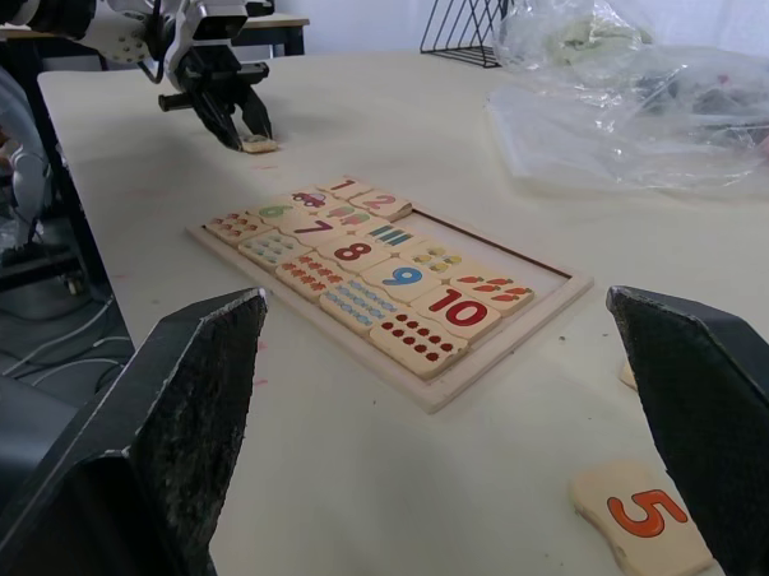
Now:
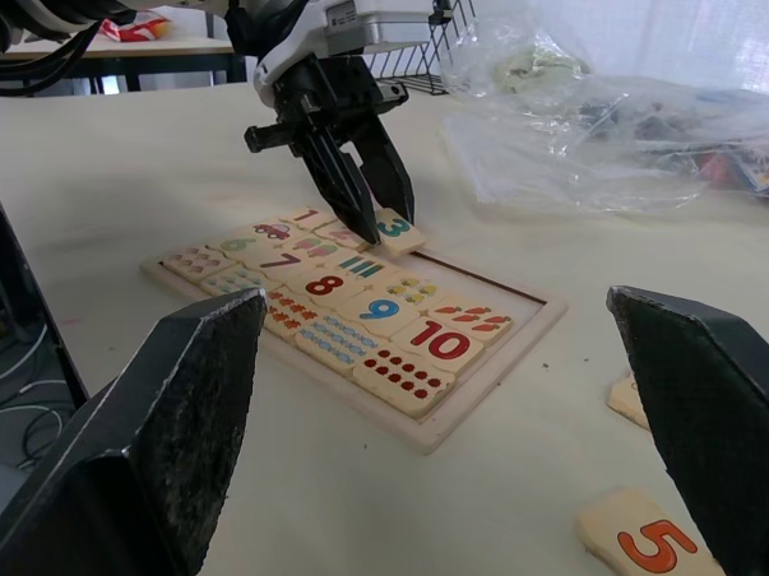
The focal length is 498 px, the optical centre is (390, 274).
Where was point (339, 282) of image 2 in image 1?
[368, 249]
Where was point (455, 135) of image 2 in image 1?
[501, 108]
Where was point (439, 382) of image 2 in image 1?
[451, 347]
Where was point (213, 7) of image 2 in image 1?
moved
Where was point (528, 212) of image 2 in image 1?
[567, 187]
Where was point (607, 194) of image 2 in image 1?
[653, 171]
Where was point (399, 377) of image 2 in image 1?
[413, 340]
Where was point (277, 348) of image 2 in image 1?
[301, 308]
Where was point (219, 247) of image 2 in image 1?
[258, 213]
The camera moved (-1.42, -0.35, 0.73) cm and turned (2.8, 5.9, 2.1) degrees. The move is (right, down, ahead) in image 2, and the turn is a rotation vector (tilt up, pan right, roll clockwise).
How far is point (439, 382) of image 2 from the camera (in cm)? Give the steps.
Same point in image 1: (451, 347)
Lens distortion: small
Corrected for the turn = (451, 347) rotated by (-2.8, -5.9, -2.1) degrees = (403, 370)
Disparity in x = 403 - 439 = -36 px
Pixels from centre = 403 - 390 = 13 px
Depth = (focal length * move right - pixels from centre * move ahead) / disparity = (498 * (-1.42) - 13 * 0.73) / (-36) = (-707.16 - 9.49) / (-36) = -716.65 / (-36) = 19.9 cm
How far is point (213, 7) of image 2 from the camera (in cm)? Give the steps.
Same point in image 1: it moved, so can't triangulate
Estimated depth: about 28.8 cm
